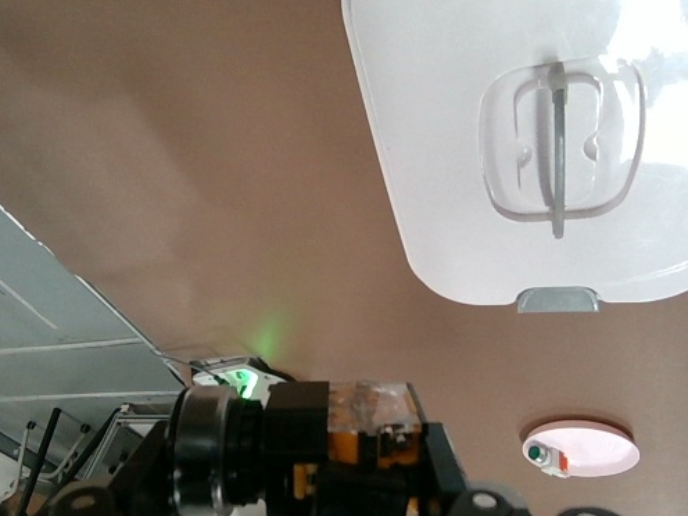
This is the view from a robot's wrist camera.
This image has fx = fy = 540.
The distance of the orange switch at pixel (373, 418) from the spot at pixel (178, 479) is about 49 mm.
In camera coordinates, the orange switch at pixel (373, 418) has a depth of 131 mm.
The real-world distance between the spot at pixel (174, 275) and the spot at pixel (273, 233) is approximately 205 mm.
